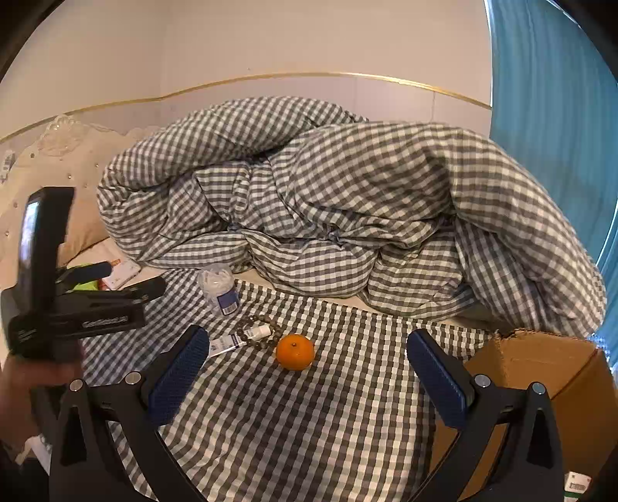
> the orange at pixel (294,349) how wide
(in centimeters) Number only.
5.4
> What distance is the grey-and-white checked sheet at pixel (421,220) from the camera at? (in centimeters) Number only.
36.6
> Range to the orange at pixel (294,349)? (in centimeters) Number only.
31.7
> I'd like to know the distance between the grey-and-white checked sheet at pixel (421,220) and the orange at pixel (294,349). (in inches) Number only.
11.3
